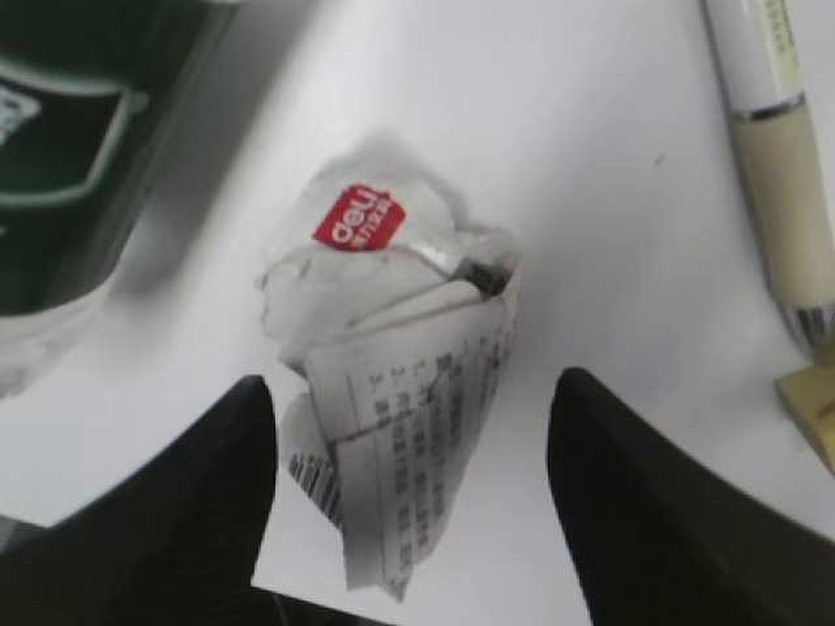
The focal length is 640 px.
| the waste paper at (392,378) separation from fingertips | 16mm. |
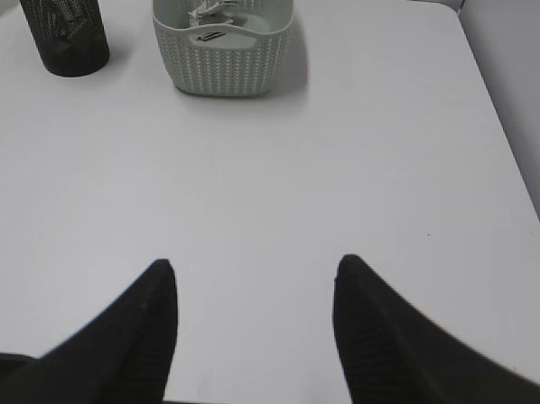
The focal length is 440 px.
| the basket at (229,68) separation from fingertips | 378mm. |
